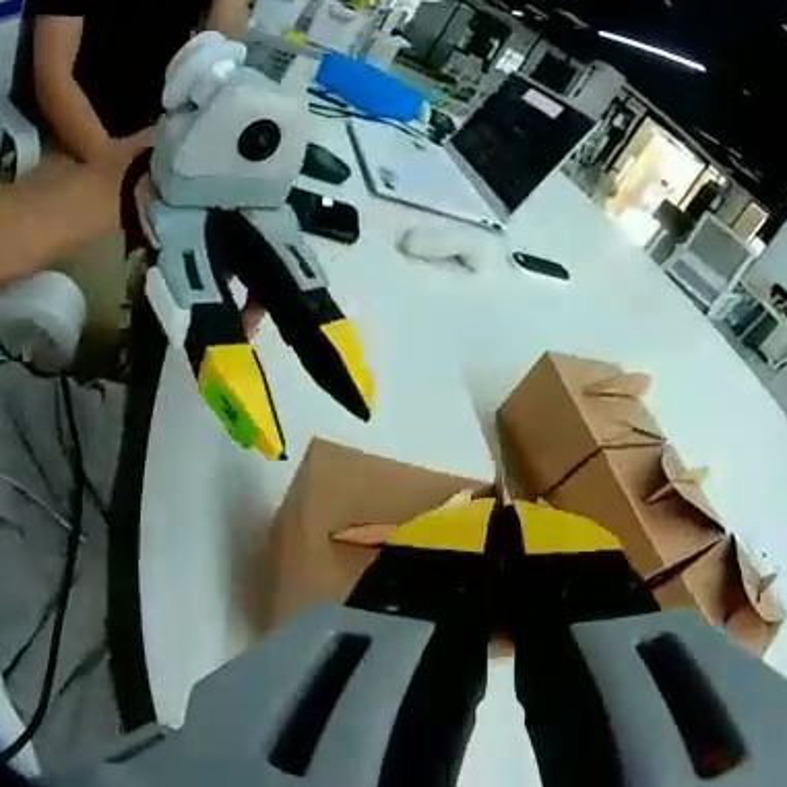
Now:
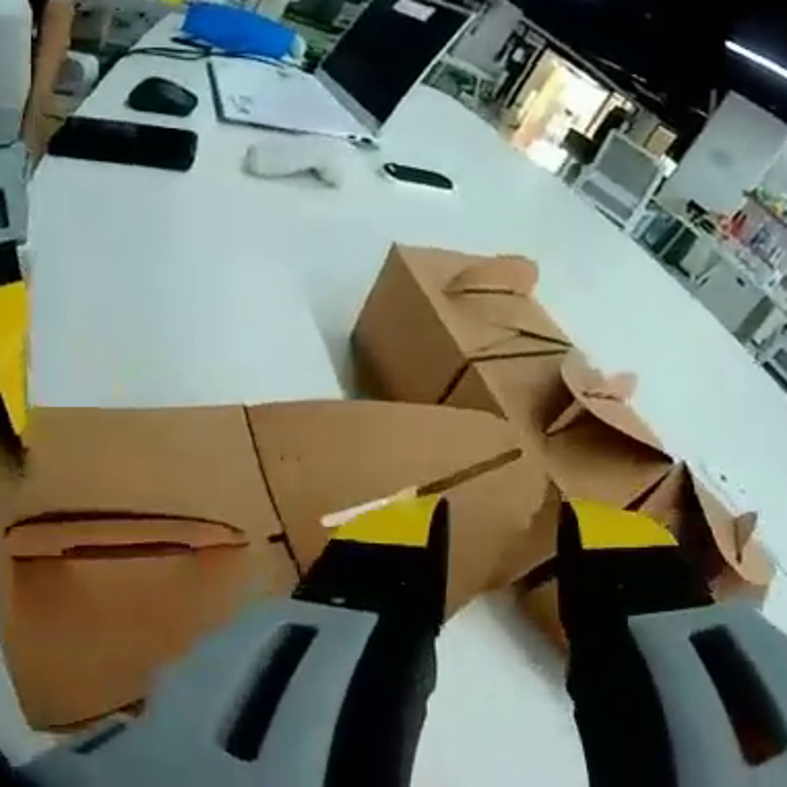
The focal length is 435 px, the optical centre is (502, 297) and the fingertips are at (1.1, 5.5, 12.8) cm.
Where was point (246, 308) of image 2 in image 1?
[419, 383]
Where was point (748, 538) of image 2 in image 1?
[766, 589]
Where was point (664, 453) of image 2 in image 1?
[721, 526]
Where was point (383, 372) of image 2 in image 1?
[524, 447]
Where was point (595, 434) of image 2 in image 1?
[678, 507]
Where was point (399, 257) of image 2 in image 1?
[550, 362]
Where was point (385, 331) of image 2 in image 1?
[528, 415]
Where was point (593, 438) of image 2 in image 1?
[676, 509]
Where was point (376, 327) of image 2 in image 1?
[521, 411]
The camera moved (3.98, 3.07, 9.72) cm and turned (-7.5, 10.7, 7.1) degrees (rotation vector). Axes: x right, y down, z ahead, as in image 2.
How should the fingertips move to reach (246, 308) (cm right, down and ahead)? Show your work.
Same point in image 1: (419, 383)
Lens distortion: too large to triangulate
Estimated depth ≈ 25.7 cm
Right of the camera ≈ -17.3 cm
Down from the camera ≈ 0.7 cm
Offset = (right, down, depth) − fingertips = (-17.3, 0.7, 25.7) − (1.1, 5.5, 12.8) = (-18.4, -4.8, 12.9) cm
Between the fingers? no
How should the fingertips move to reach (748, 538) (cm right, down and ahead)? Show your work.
Same point in image 1: (766, 589)
Lens distortion: too large to triangulate
Estimated depth ≈ 15.6 cm
Right of the camera ≈ 11.5 cm
Down from the camera ≈ 11.2 cm
Offset = (right, down, depth) − fingertips = (11.5, 11.2, 15.6) − (1.1, 5.5, 12.8) = (10.4, 5.7, 2.8) cm
Between the fingers? no
